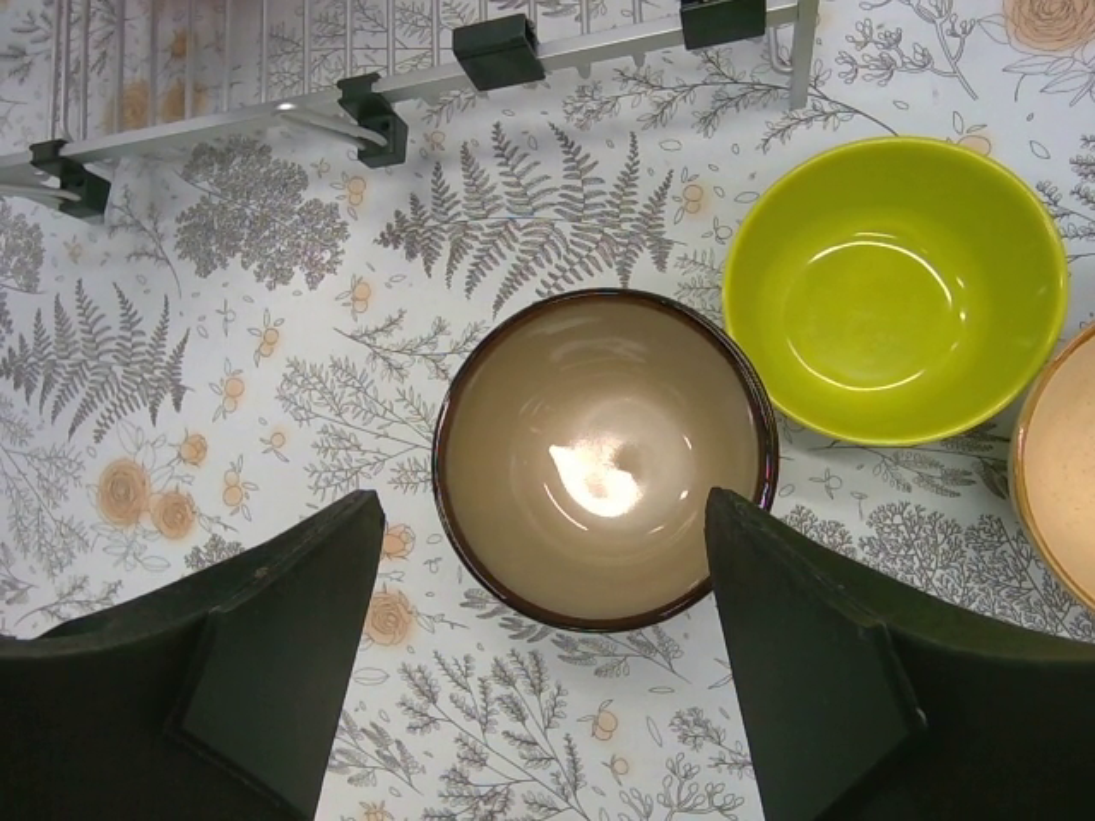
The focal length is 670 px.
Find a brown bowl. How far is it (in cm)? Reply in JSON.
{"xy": [606, 406], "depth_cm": 27.1}
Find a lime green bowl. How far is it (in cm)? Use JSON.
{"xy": [895, 289], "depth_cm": 27.5}
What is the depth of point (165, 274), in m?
0.399
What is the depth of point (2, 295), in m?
0.437
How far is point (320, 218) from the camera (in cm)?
37.1
